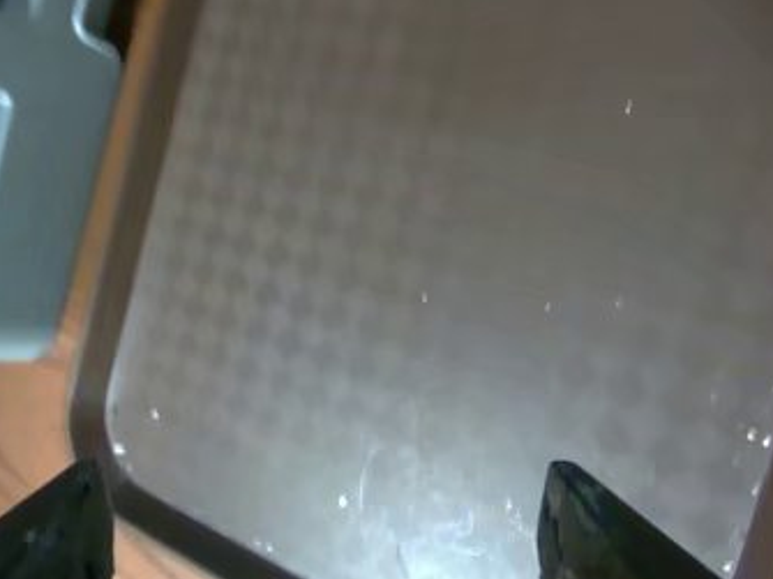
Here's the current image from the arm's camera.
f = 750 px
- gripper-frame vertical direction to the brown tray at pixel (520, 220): down
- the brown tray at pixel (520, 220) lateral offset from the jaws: 7.4 centimeters right
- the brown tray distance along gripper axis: 18.6 centimeters
